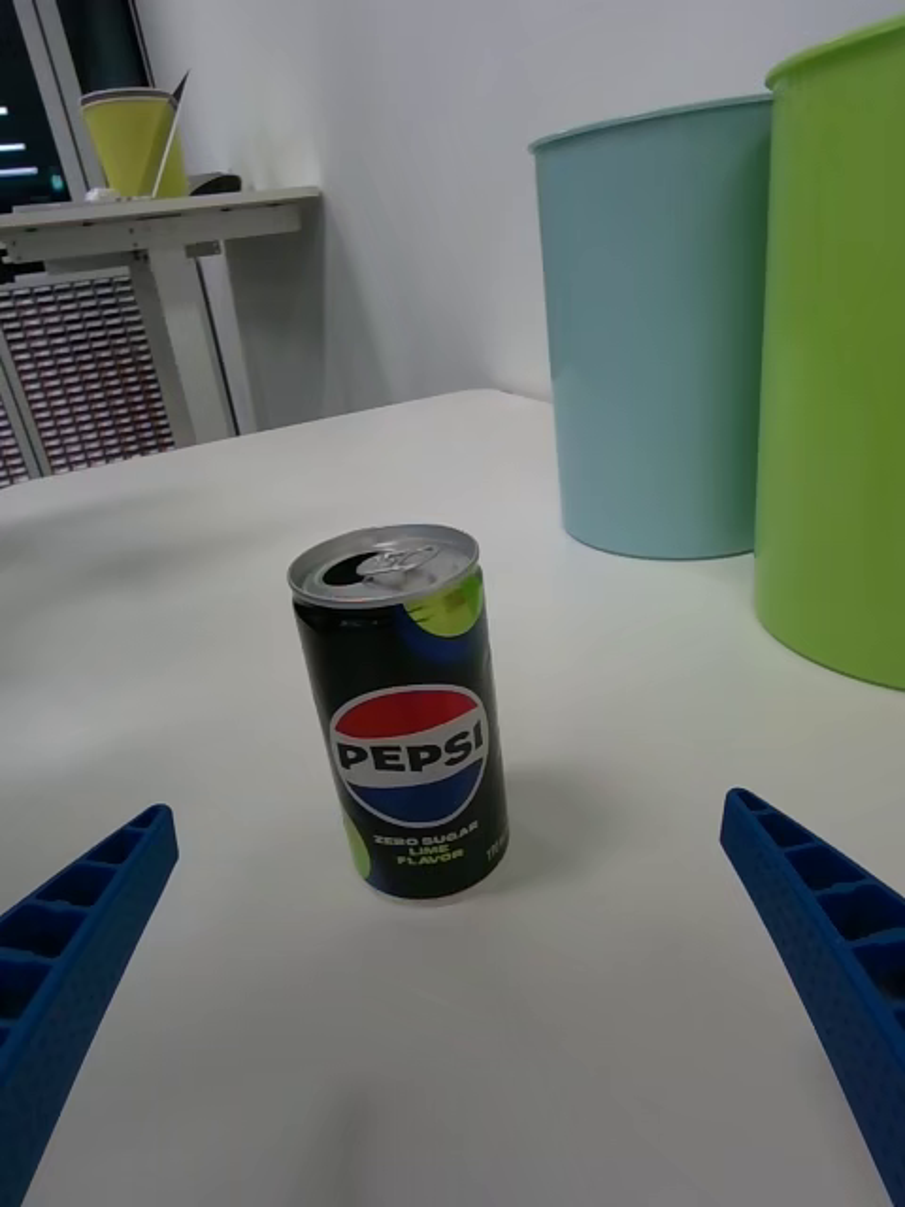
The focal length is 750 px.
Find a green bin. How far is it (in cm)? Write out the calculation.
Location: (838, 361)
Edge pixels: (829, 42), (829, 668)
Span in the image = 668 - 42 = 626 px
True span ≈ 21.8 cm
Depth = focal length · true span / span in the image = 750 · 21.8 / 626 = 26.1 cm
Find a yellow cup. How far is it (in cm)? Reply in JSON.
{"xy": [132, 142], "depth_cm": 156.3}
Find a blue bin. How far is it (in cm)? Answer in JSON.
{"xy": [651, 325], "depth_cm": 36.7}
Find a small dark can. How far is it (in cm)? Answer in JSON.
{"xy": [400, 711], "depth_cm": 19.1}
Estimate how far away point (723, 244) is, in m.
0.34
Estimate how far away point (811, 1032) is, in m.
0.17
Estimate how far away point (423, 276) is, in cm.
109.6
